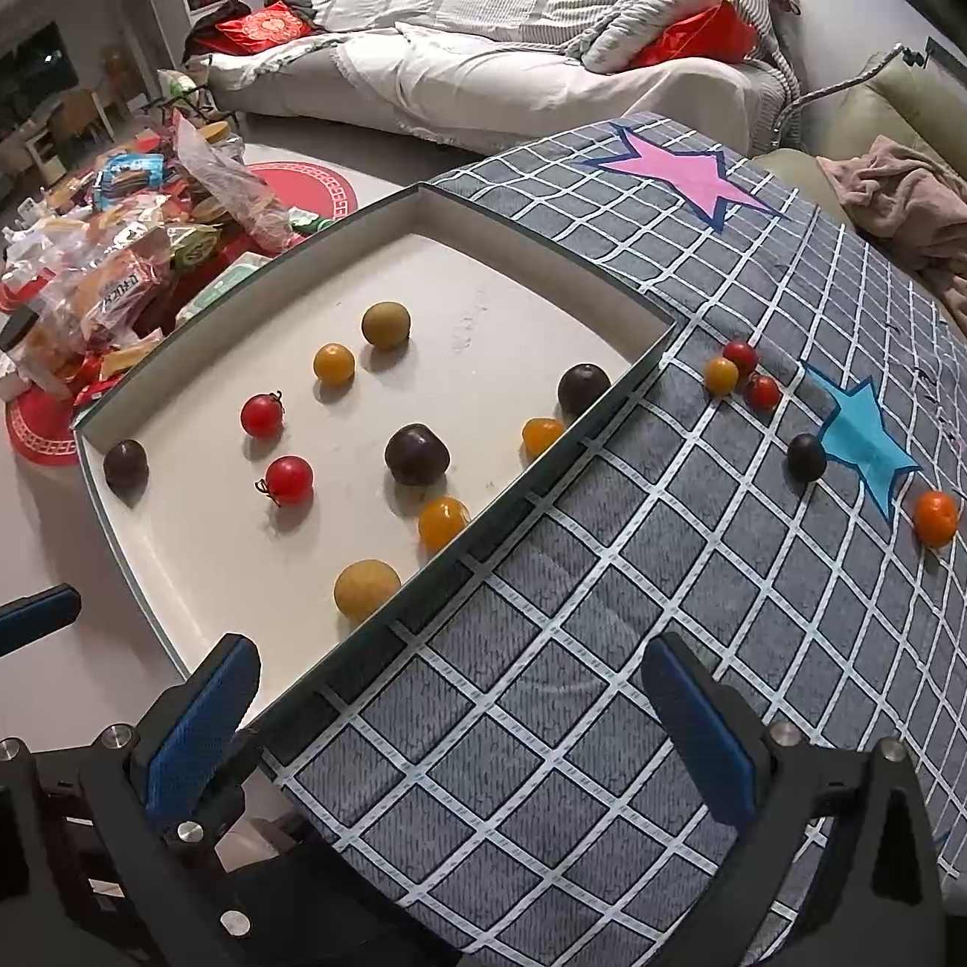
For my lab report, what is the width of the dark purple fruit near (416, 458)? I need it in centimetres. 2.8 centimetres
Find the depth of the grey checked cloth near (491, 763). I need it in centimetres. 17.1 centimetres
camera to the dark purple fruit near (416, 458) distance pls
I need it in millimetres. 198 millimetres
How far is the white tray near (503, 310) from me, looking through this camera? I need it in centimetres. 25.4 centimetres
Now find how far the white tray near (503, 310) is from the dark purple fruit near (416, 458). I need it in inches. 4.8 inches
